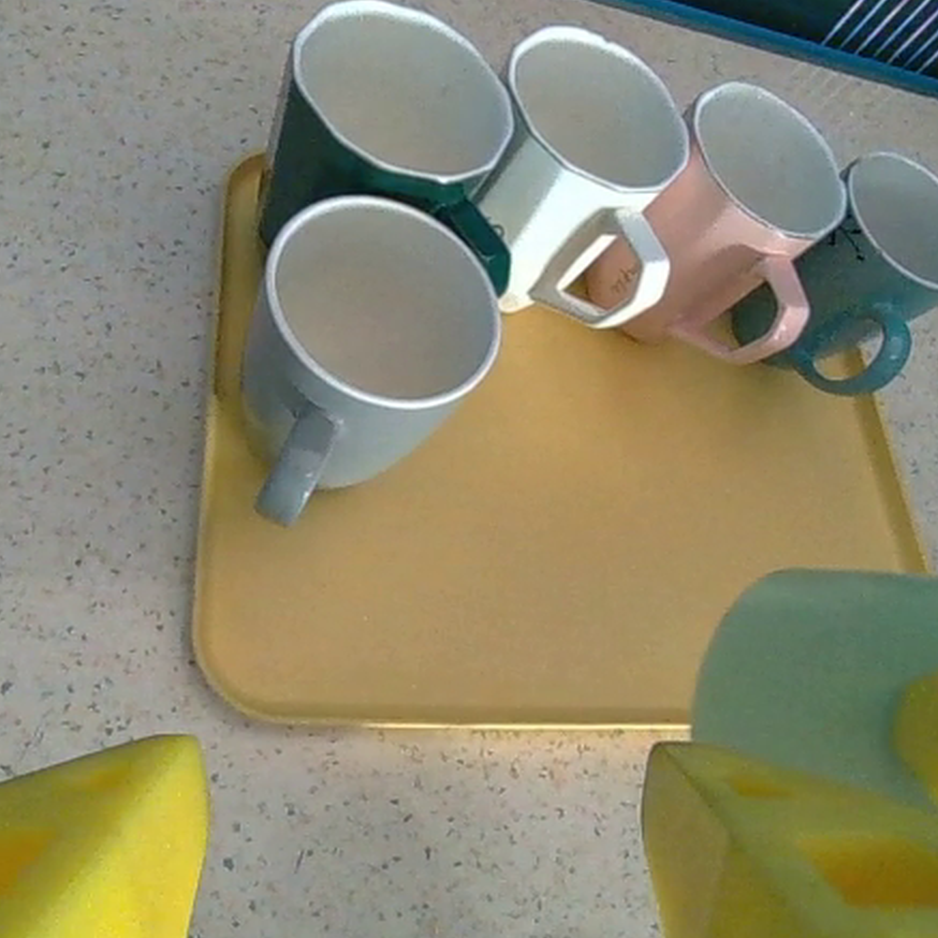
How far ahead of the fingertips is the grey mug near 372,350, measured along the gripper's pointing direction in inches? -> 8.2 inches
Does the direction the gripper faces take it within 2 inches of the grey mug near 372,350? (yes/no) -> yes
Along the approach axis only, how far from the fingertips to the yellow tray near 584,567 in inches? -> 10.0 inches
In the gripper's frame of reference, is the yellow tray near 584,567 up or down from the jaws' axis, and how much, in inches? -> 5.3 inches down
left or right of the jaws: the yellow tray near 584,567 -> right
